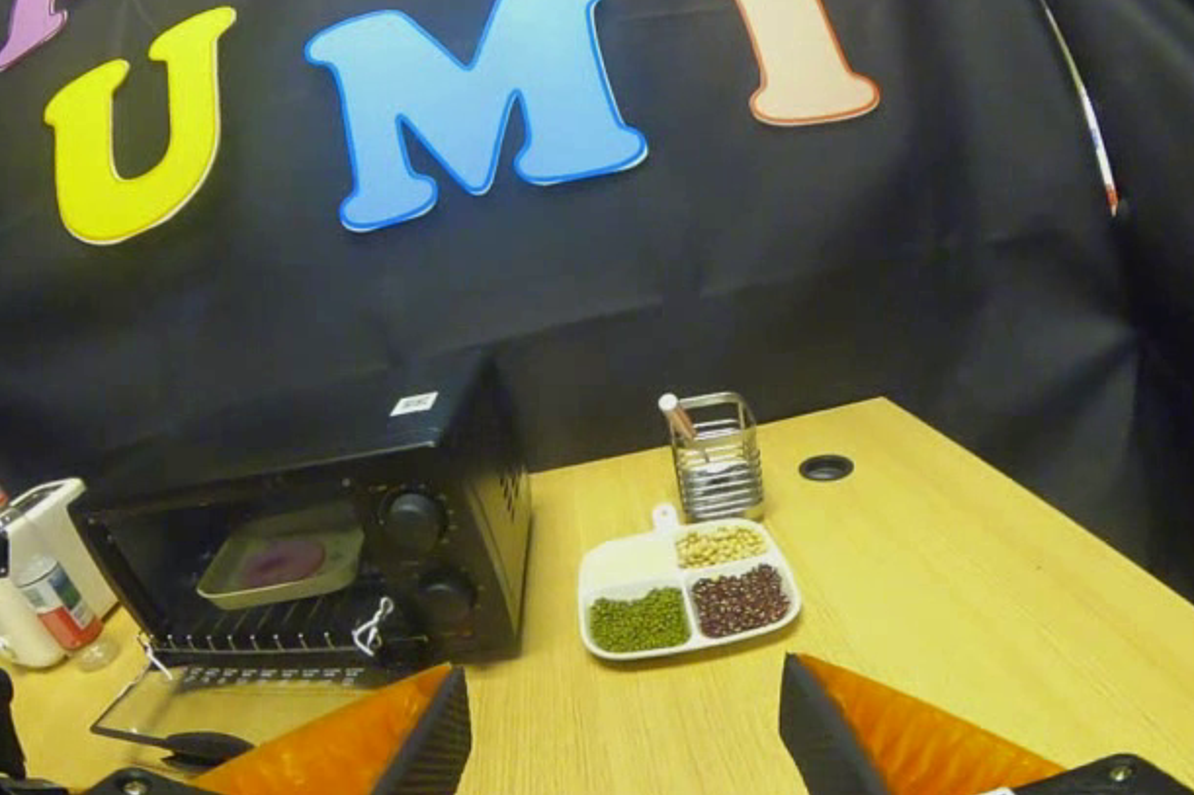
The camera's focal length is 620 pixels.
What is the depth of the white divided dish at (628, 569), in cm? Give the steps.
Actual size ≈ 15.3 cm
Edges: (580, 595), (786, 560)
Size in the image = √((786 − 580)² + (595 − 560)²) = 209 px
Distance from the camera = focal length × actual size / size in the image = 620 × 15.3 / 209 = 45.4 cm
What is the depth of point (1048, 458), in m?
0.67
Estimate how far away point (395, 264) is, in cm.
59.5
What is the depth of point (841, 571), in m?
0.41
